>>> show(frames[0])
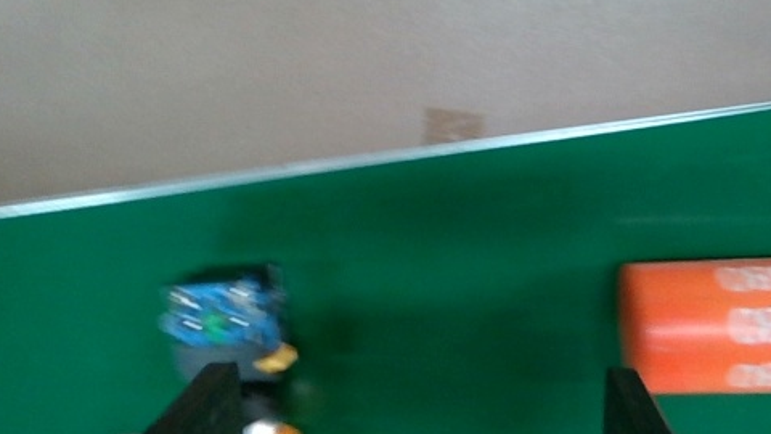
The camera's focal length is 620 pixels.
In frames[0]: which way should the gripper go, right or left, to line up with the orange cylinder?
right

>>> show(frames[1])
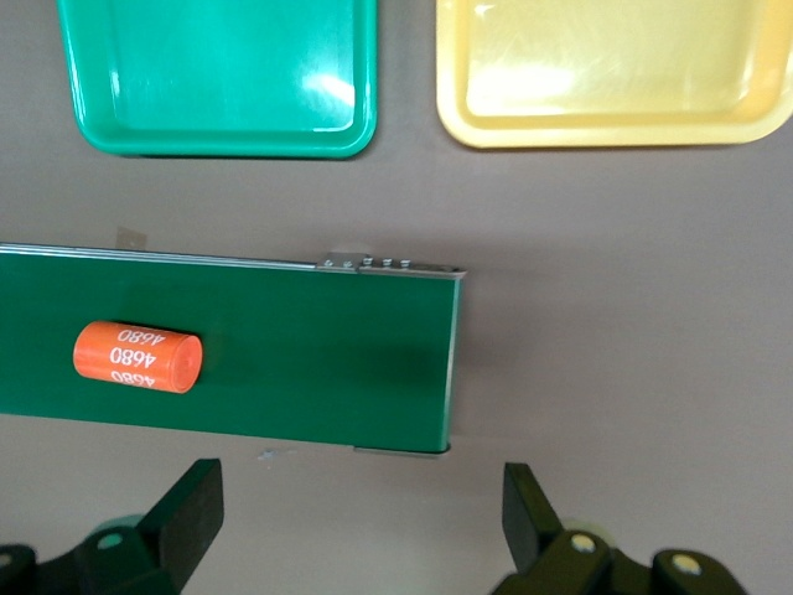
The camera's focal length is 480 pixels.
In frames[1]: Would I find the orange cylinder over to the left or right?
left

